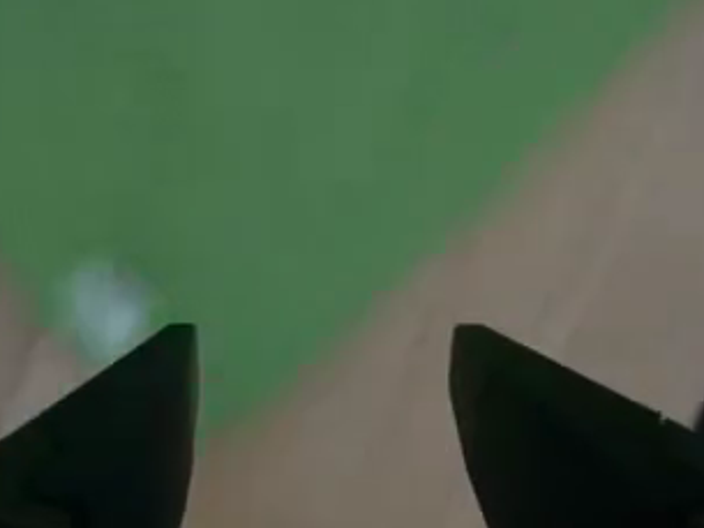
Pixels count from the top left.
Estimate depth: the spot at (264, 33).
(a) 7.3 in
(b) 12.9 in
a
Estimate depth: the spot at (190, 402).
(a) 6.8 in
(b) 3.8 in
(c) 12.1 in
b
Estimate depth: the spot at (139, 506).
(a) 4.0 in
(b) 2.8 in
b
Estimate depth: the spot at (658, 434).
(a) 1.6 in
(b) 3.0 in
b
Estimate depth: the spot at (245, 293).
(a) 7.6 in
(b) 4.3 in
a
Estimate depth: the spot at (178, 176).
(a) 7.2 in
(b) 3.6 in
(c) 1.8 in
a
